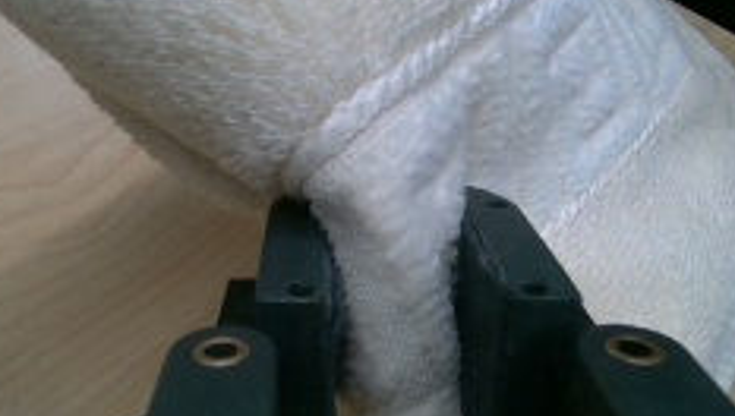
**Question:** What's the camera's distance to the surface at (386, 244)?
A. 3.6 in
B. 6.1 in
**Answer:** A

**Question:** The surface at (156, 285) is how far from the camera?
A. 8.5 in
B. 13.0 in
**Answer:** A

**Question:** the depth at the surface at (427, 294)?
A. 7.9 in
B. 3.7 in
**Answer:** B

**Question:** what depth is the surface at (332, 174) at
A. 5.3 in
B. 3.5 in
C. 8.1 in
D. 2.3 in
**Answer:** B

